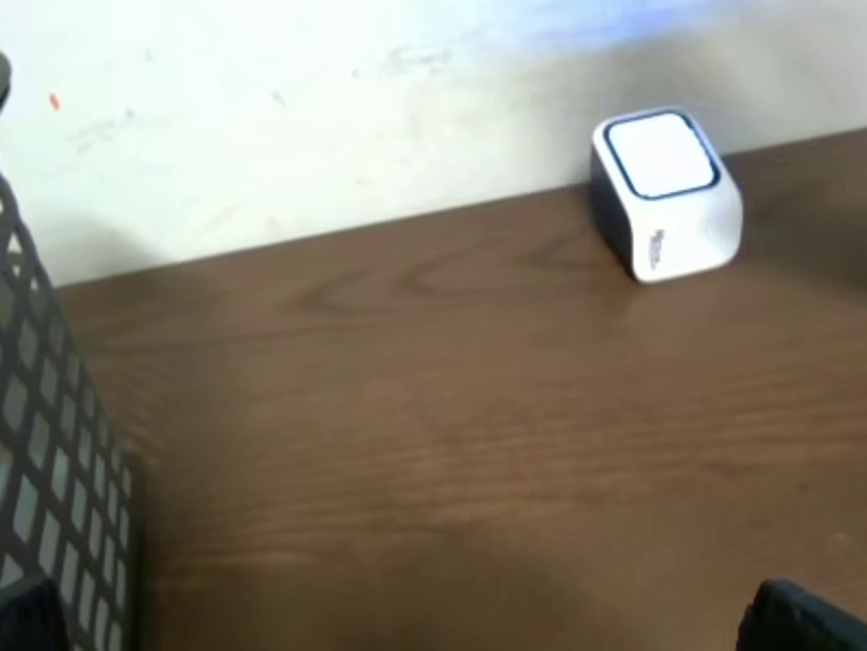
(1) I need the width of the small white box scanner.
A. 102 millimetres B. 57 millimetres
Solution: A
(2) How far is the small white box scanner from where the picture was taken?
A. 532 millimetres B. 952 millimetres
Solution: A
